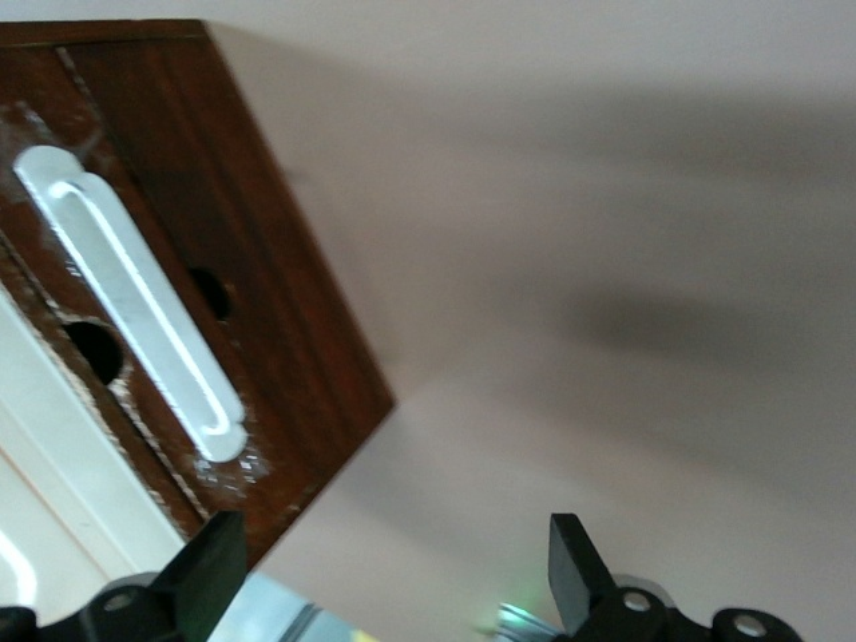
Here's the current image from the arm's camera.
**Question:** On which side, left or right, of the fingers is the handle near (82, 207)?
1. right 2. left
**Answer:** 2.

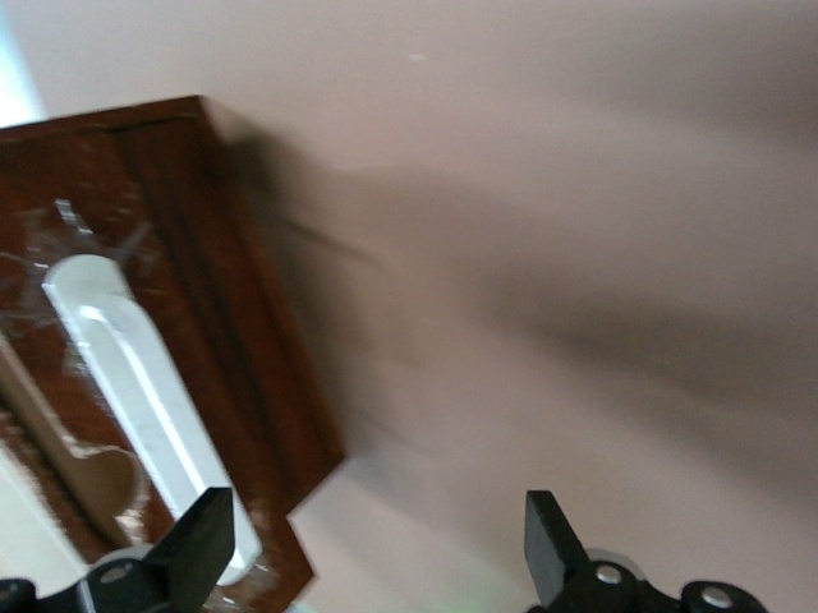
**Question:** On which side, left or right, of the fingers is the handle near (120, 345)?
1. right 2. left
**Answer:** 2.

